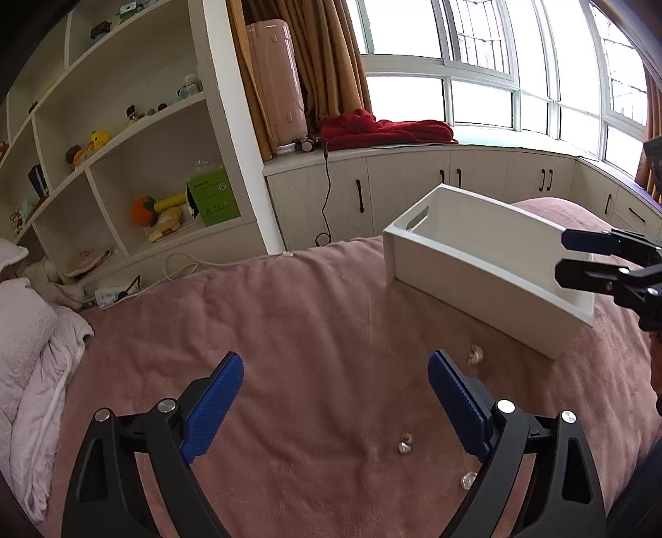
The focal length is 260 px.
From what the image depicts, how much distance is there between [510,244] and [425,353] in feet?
0.80

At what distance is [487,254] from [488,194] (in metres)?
0.81

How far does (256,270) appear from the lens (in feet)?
1.53

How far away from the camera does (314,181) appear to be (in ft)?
2.73

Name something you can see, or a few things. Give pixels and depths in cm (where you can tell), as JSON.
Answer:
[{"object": "white bin", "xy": [488, 282], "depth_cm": 25.6}, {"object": "red blanket", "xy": [384, 128], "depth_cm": 83.2}, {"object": "clear gem", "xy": [467, 480]}, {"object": "pink suitcase", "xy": [274, 78], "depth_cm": 70.4}, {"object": "cable", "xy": [196, 261]}]

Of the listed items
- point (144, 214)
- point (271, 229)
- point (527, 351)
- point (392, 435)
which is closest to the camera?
point (392, 435)

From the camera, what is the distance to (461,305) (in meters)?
0.32

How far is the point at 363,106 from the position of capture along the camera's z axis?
105.7 centimetres

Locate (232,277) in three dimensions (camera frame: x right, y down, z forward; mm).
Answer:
(-196, -15, 466)

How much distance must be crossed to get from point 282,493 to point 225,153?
1.829ft

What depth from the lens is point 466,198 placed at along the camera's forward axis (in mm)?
368

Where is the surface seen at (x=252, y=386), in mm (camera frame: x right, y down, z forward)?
(-103, 129, 294)

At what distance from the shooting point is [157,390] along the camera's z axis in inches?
11.70

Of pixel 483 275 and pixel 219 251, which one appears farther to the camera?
pixel 219 251

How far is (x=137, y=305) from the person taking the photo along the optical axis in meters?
0.45

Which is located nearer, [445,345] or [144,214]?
[445,345]

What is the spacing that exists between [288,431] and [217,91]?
1.863 feet

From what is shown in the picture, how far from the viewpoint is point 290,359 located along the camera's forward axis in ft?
1.05
